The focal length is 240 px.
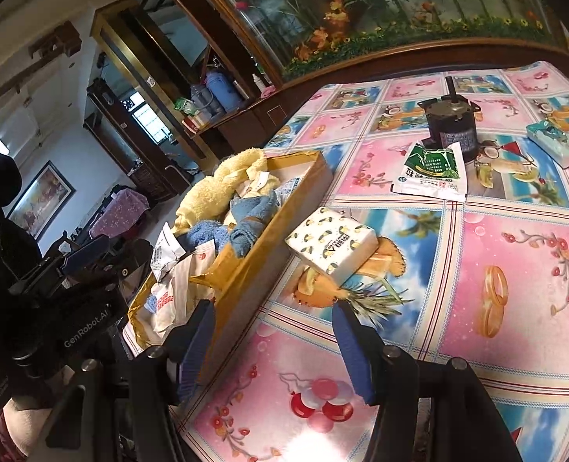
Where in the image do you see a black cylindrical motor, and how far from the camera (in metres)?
(450, 128), 0.186 metres

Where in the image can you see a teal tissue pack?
[555,144]

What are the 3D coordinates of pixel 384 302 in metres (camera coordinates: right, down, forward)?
(0.075, 0.052, 0.164)

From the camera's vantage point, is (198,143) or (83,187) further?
(83,187)

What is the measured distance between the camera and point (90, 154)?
11.637ft

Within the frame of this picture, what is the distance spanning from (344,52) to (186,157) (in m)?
3.52

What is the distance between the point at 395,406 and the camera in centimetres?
4.9

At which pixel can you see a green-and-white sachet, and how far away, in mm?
(433, 168), 204 mm

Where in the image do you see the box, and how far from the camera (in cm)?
[276, 250], 23.0 cm

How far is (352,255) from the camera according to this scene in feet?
0.61

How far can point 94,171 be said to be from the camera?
3649 mm

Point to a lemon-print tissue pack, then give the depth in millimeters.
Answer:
[331, 246], 198 millimeters

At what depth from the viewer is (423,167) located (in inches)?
8.24

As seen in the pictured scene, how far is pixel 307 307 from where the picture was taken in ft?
0.65

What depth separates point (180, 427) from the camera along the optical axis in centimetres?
15.6

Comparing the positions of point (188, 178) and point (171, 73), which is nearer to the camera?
point (171, 73)

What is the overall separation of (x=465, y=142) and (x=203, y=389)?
356mm

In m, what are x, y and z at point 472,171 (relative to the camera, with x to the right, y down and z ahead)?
(0.196, -0.064, 0.191)

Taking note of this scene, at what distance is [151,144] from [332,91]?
358.0cm

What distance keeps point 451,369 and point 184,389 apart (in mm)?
93

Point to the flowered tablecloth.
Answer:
(511, 289)

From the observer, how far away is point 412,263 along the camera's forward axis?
6.80 inches

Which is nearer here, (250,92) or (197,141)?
(250,92)
